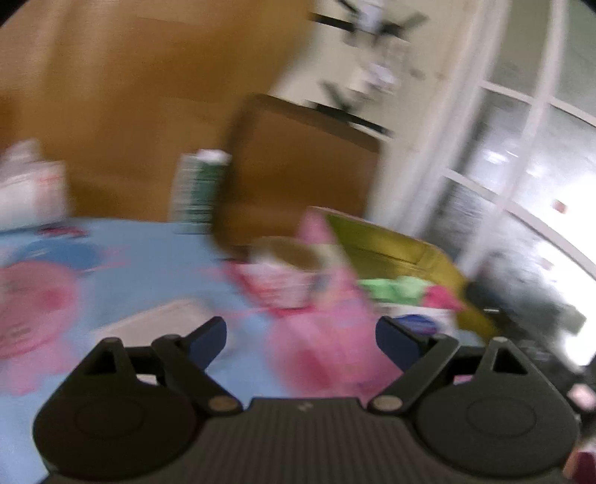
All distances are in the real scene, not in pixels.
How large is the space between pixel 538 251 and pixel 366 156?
1.362ft

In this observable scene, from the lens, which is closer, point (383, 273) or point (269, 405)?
point (269, 405)

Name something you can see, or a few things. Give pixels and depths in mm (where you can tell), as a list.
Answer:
- white-framed glass door (522, 149)
- olive-gold tin box (402, 250): 543 mm
- light blue cloth (149, 268): 288 mm
- green-white carton (199, 186): 381 mm
- brown cabinet (302, 179): 508 mm

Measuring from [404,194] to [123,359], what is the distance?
0.704m

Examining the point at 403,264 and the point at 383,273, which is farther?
the point at 403,264

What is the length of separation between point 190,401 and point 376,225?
0.475 meters

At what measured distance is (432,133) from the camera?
59.7 centimetres

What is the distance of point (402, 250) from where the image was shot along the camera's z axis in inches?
21.34

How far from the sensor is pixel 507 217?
1.528 ft

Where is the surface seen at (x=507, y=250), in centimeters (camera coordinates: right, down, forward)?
(42.1, -1.3, 46.6)

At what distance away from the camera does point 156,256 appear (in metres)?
0.313

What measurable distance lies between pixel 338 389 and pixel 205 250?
0.257 metres

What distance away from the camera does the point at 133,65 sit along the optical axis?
0.901ft

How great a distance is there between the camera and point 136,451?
39 mm

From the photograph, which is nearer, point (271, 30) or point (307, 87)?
point (271, 30)

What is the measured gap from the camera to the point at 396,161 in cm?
64.0

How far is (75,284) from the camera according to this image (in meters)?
0.211

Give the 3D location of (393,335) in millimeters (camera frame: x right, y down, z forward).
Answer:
(42, 38, 123)
